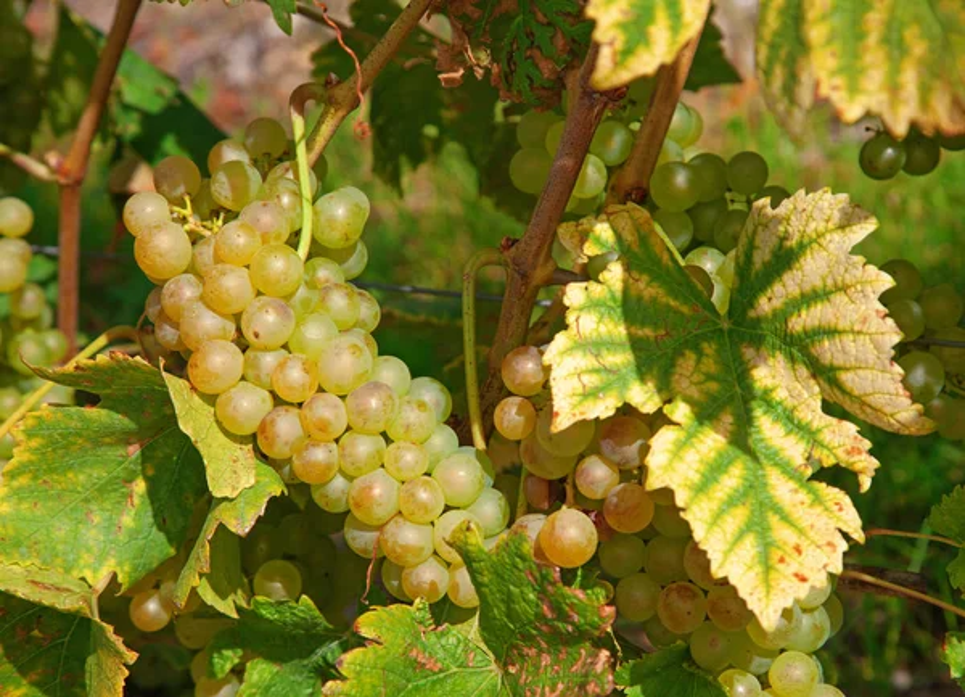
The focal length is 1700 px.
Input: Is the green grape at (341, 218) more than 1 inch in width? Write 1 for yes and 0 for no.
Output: 0
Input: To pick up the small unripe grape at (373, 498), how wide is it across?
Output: 0.5 inches.
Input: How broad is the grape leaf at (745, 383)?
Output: 4.1 inches.
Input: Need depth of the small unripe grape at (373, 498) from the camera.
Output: 17.5 inches.
